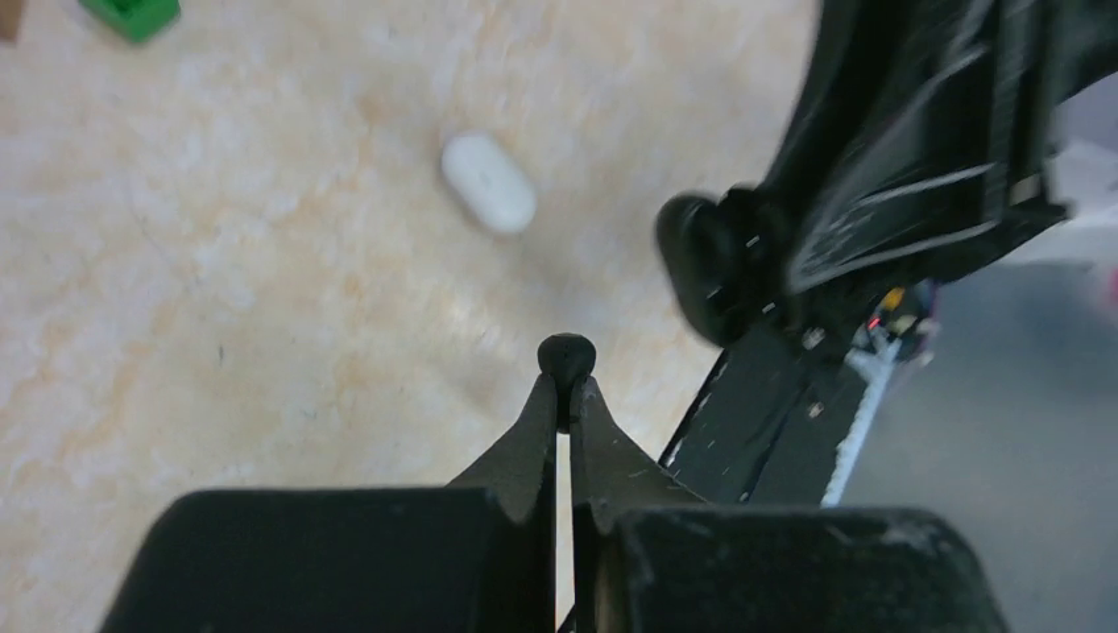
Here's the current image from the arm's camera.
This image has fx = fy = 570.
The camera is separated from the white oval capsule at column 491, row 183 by 34 cm.
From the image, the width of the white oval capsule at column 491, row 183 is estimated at 4 cm.
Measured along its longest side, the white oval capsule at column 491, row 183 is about 7 cm.
